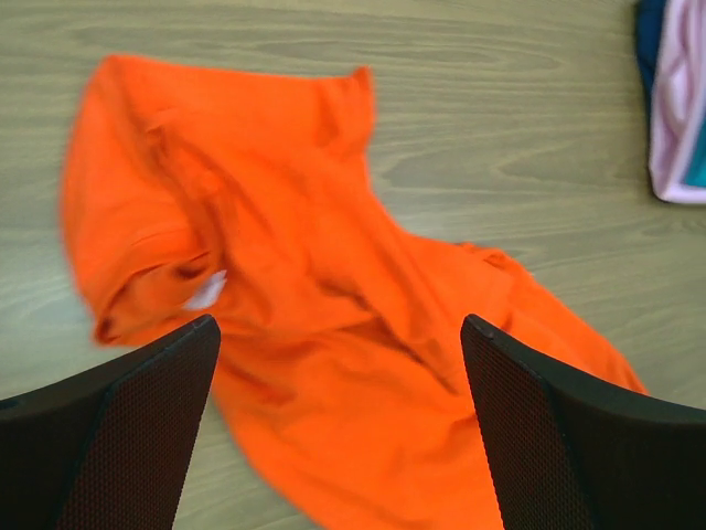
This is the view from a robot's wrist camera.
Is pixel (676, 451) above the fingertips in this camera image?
no
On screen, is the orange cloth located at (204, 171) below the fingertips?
no
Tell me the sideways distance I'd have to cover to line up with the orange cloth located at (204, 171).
left: 9.0 centimetres
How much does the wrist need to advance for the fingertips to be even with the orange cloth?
14.3 centimetres
